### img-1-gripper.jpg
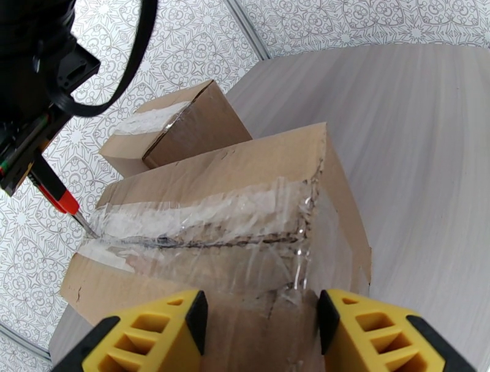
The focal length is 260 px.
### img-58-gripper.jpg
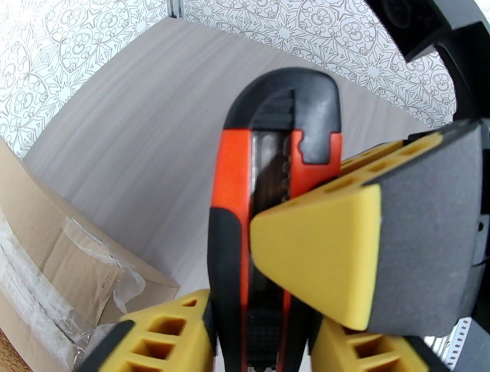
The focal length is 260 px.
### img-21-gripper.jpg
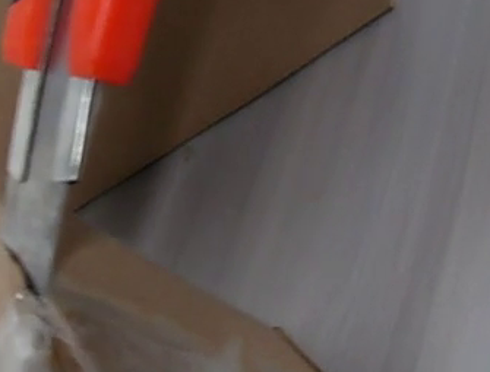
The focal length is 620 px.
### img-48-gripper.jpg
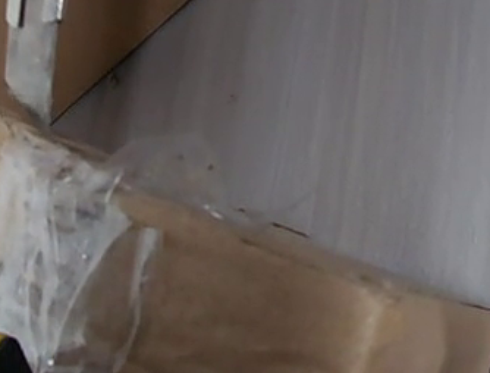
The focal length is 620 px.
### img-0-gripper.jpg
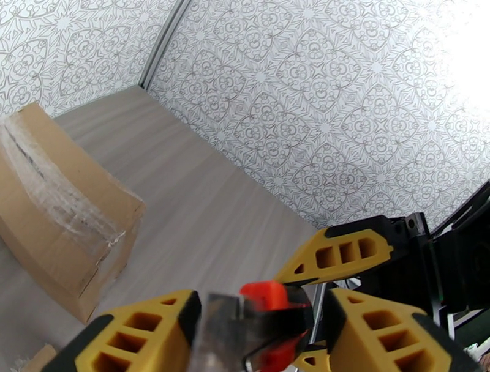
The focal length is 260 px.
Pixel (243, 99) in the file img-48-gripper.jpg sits twelve inches from the camera.
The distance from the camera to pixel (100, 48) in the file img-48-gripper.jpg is thirteen inches.
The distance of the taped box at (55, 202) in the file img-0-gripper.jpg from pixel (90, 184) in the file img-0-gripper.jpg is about two inches.
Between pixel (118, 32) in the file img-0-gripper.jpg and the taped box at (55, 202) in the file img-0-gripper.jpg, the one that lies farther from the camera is pixel (118, 32) in the file img-0-gripper.jpg.
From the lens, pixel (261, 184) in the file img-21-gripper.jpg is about twelve inches away.
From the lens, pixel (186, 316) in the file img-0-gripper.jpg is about three inches away.
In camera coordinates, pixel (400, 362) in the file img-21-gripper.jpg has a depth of nine inches.
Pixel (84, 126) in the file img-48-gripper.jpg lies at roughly fourteen inches from the camera.
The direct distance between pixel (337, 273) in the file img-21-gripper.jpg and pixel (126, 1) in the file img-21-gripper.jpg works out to seven inches.
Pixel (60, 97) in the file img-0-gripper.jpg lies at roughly sixteen inches from the camera.
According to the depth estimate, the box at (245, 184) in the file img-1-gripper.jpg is five inches from the camera.
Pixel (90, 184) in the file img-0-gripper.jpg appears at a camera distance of nine inches.
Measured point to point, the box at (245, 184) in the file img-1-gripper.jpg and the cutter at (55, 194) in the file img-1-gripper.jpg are six inches apart.
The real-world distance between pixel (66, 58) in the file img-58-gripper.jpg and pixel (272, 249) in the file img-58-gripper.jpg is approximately twenty-one inches.
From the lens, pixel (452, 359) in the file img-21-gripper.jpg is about nine inches away.
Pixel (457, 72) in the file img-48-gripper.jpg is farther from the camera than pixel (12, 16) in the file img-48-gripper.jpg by five inches.
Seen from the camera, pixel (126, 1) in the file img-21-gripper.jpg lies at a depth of four inches.
